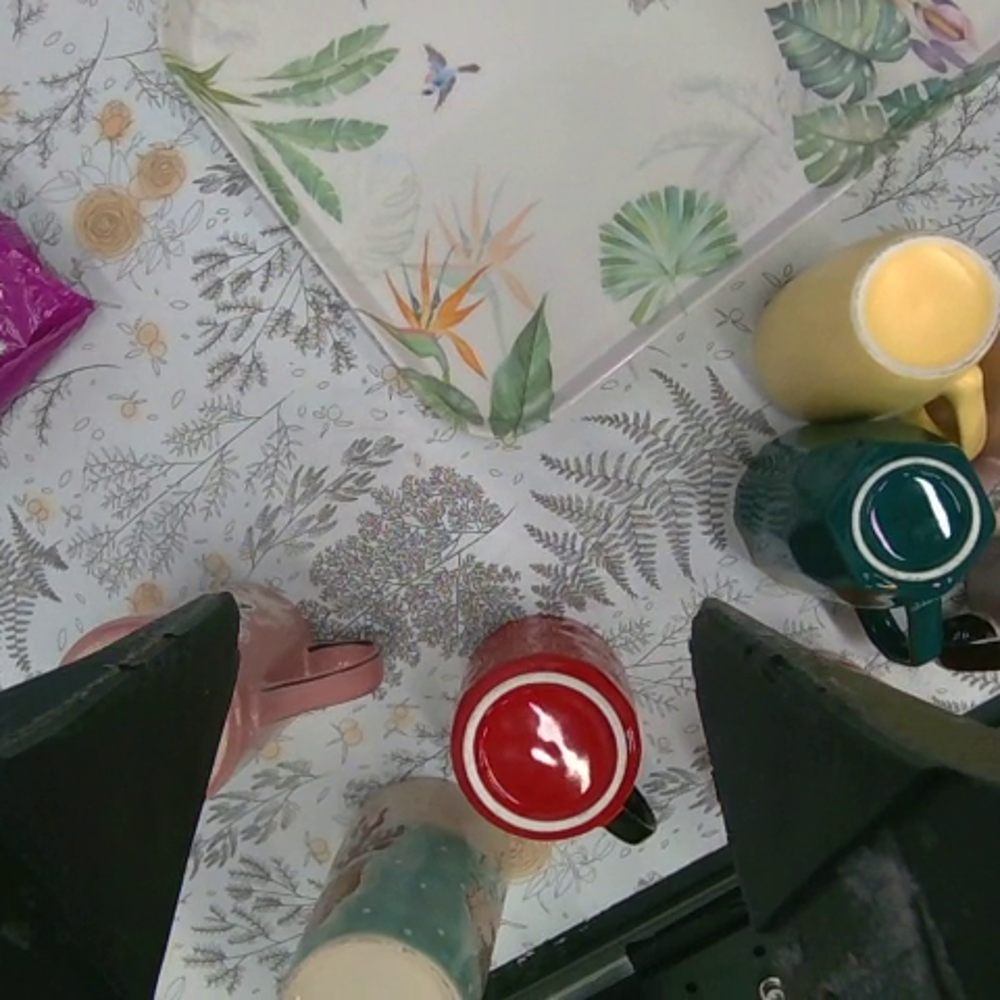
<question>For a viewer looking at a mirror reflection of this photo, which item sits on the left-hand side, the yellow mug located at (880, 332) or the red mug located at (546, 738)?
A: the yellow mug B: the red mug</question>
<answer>A</answer>
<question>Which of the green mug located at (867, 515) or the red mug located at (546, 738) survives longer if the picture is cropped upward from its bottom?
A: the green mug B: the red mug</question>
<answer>A</answer>
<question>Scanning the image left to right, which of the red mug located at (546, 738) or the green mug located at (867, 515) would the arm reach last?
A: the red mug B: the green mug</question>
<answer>B</answer>
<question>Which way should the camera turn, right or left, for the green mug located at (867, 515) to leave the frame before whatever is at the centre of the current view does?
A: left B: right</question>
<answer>A</answer>
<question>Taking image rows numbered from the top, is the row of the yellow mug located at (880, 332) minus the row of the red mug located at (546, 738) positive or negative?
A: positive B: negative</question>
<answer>B</answer>
